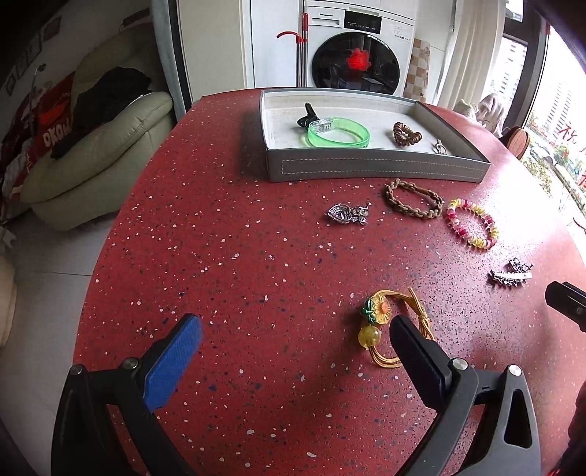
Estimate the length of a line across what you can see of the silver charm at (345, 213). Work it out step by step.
Actual size ≈ 3.3 cm
Edge pixels: (327, 212), (367, 216)
Size in the image = √((367 - 327)² + (216 - 212)²) = 40 px
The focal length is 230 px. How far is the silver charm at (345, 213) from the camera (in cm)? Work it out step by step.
Distance from the camera = focal length × actual size / size in the image = 230 × 3.3 / 40 = 19.0 cm
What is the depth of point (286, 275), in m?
0.153
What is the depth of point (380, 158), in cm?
19.2
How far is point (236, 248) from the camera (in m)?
0.166
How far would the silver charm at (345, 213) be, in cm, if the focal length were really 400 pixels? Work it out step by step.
Distance from the camera = focal length × actual size / size in the image = 400 × 3.3 / 40 = 33.0 cm
